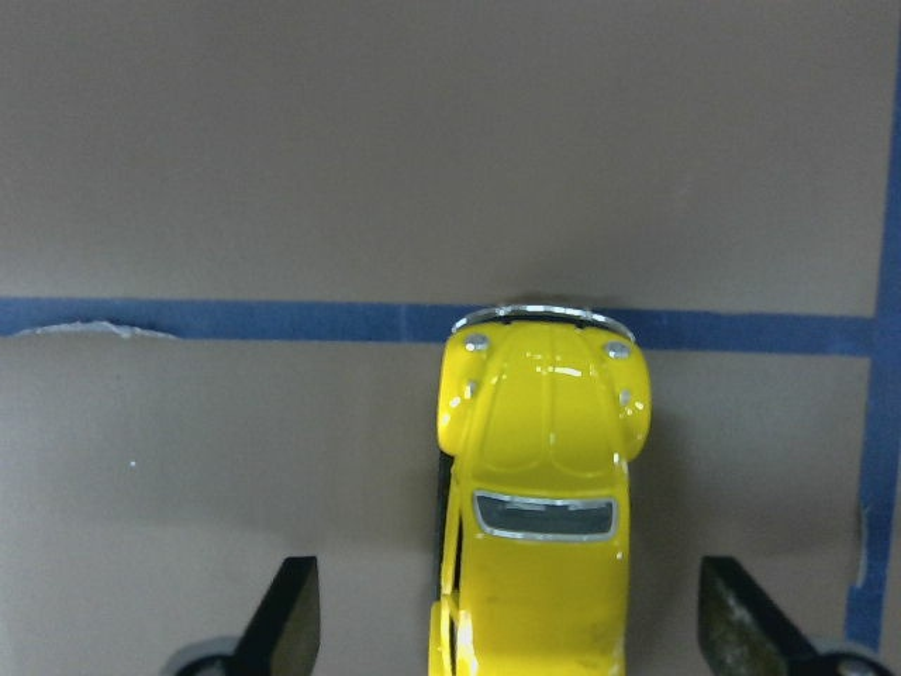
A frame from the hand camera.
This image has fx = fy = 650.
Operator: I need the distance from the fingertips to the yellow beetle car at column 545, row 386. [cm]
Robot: 5.4cm
